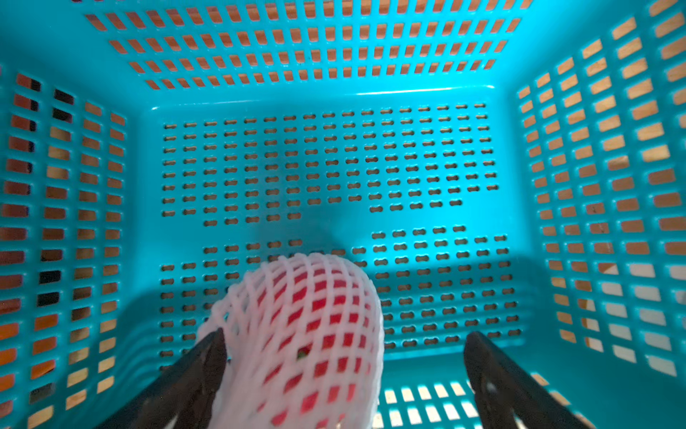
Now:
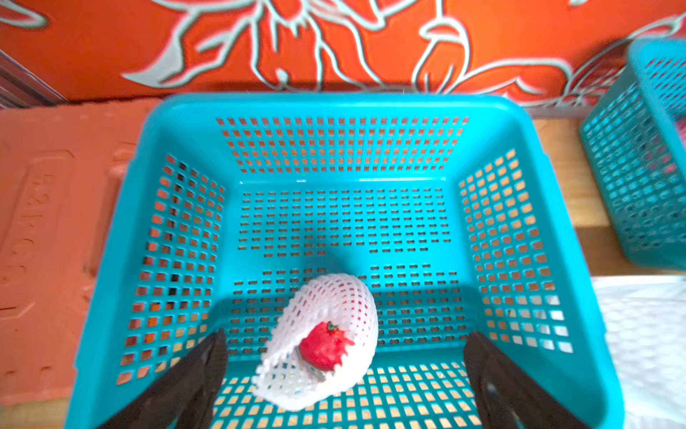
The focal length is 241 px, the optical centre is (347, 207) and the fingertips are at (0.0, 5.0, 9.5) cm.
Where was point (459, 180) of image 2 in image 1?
[519, 87]
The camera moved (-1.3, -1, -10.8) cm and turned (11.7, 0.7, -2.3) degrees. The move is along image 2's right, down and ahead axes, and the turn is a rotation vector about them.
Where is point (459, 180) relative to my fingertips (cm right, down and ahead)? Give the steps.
In image 1: (519, 87)
Lens distortion: small
Corrected for the turn = (519, 87) rotated by (-11.7, -0.7, 2.3) degrees = (506, 150)
Shift in x = 506 - 459 = 47 px
Pixels from centre = 506 - 347 = 159 px
Depth = (focal length × move right - pixels from centre × move ahead) / shift = (241 × (-1.3) - 159 × (-10.8)) / 47 = (-313.3 - (-1717.2)) / 47 = 1403.9 / 47 = 29.9 cm
Right of the camera ≈ 14.0 cm
Down from the camera ≈ -3.1 cm
Offset = (right, down, depth) - fingertips = (14.0, -3.1, 29.9) - (0.0, 5.0, 9.5) = (14.0, -8.1, 20.4) cm
Between the fingers? no
